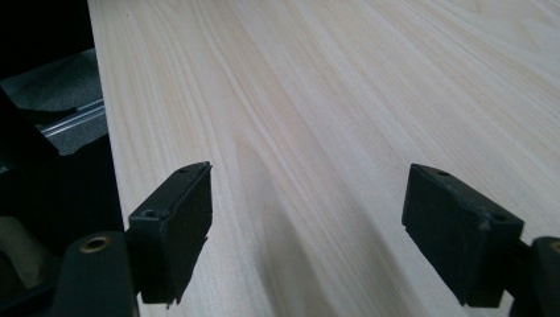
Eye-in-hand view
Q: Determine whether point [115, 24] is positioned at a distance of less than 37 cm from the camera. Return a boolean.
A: true
